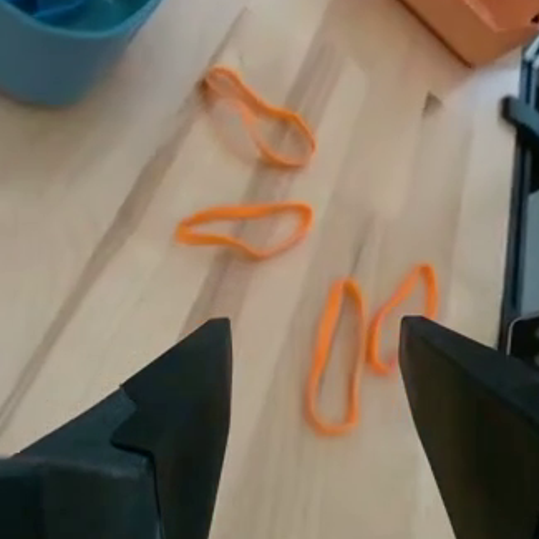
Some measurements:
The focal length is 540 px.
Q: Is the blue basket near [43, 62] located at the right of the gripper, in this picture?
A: No.
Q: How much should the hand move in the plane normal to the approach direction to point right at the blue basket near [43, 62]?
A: It's 0.090 m left and 0.054 m up in the gripper's frame.
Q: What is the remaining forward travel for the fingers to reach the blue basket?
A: 0.108 m from the fingertips.
